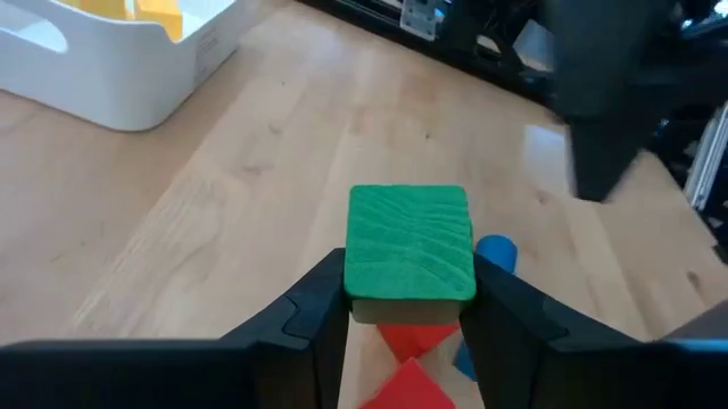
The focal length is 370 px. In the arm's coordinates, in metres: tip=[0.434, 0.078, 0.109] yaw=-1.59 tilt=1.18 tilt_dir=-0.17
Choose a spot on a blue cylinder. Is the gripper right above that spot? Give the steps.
Blue cylinder: pixel (496, 248)
Spot straight below the gripper: (401, 272)
Error right in the image ~ 0.112 m
Error up in the image ~ 0.101 m
Image right, in the arm's axes = (cos(yaw), sin(yaw)) = (cos(-1.59), sin(-1.59)) = (-0.019, -1.000)
Image up, in the arm's axes = (-sin(yaw), cos(yaw)) = (1.000, -0.019)
Move = error right * image right + error up * image up = 0.112 * (-0.019, -1.000) + 0.101 * (1.000, -0.019) = (0.099, -0.114) m
Target = tip + move = (0.434, 0.078) + (0.099, -0.114) = (0.533, -0.036) m
Distance to move = sqrt(0.099**2 + (-0.114)**2) = 0.151 m
Lined up (within 0.02 m)? 0.151 >= 0.02, so no
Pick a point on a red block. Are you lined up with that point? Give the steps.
Red block: pixel (411, 391)
Spot straight below the gripper: (401, 272)
Error right in the image ~ 0.040 m
Error up in the image ~ -0.002 m
Image right, in the arm's axes = (cos(yaw), sin(yaw)) = (cos(-1.59), sin(-1.59)) = (-0.019, -1.000)
Image up, in the arm's axes = (-sin(yaw), cos(yaw)) = (1.000, -0.019)
Move = error right * image right + error up * image up = 0.040 * (-0.019, -1.000) + (-0.002) * (1.000, -0.019) = (-0.003, -0.040) m
Target = tip + move = (0.434, 0.078) + (-0.003, -0.040) = (0.431, 0.038) m
Distance to move = sqrt((-0.003)**2 + (-0.040)**2) = 0.040 m
Lined up (within 0.02 m)? 0.040 >= 0.02, so no
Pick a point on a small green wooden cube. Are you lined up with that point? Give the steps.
Small green wooden cube: pixel (407, 266)
Spot straight below the gripper: (401, 272)
Error right in the image ~ -0.008 m
Error up in the image ~ -0.014 m
Image right, in the arm's axes = (cos(yaw), sin(yaw)) = (cos(-1.59), sin(-1.59)) = (-0.019, -1.000)
Image up, in the arm's axes = (-sin(yaw), cos(yaw)) = (1.000, -0.019)
Move = error right * image right + error up * image up = -0.008 * (-0.019, -1.000) + (-0.014) * (1.000, -0.019) = (-0.014, 0.008) m
Target = tip + move = (0.434, 0.078) + (-0.014, 0.008) = (0.420, 0.086) m
Distance to move = sqrt((-0.014)**2 + 0.008**2) = 0.016 m
Lined up (within 0.02 m)? 0.016 < 0.02, so yes
